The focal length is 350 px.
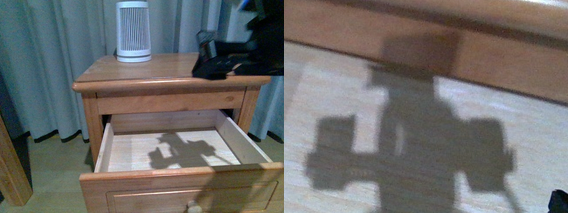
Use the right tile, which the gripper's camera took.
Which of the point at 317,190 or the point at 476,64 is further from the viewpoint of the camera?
the point at 317,190

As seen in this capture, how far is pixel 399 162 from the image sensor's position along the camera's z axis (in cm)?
31.3

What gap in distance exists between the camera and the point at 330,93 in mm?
340

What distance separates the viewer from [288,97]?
1.095 ft

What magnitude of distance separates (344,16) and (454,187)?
186mm

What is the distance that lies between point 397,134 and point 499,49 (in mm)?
167

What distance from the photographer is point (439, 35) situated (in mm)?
177

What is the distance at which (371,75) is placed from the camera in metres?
0.350

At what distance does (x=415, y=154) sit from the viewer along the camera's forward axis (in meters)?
0.318

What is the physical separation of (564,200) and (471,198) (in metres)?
0.212

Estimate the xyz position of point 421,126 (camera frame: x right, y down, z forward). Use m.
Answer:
(-0.005, 0.019, 0.329)

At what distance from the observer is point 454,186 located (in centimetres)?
30.8

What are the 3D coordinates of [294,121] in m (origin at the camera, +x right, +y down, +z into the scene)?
(-0.128, 0.015, 0.323)

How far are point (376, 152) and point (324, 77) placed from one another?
97mm

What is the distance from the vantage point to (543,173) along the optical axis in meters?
0.317

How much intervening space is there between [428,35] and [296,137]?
0.641 feet

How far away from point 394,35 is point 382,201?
165mm

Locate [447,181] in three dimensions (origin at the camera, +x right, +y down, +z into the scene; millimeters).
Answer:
(18, 67, 309)

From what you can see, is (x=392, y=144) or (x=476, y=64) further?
(x=392, y=144)

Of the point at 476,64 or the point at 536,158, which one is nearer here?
the point at 476,64

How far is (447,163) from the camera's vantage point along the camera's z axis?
1.038ft
